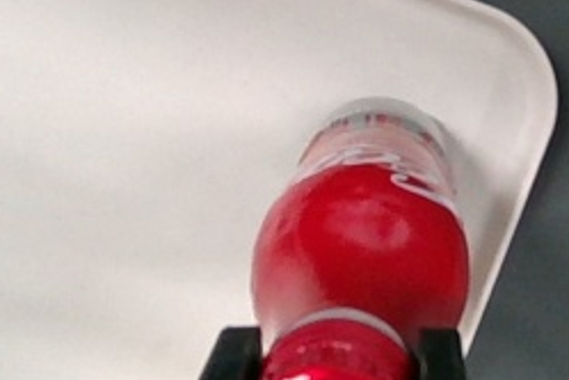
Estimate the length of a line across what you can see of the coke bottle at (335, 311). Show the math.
Physical span ≈ 4.2 cm
Edge pixels: (255, 310), (461, 315)
Span in the image = √((461 − 255)² + (315 − 310)²) = 206 px
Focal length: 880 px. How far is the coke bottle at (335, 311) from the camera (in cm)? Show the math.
Depth = focal length × physical span ÷ span in the image = 880 × 4.2 ÷ 206 = 17.9 cm
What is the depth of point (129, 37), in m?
0.33
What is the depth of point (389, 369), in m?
0.13
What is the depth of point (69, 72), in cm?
33.0
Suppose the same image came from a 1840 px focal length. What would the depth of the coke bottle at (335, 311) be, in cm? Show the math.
Depth = focal length × physical span ÷ span in the image = 1840 × 4.2 ÷ 206 = 37.5 cm
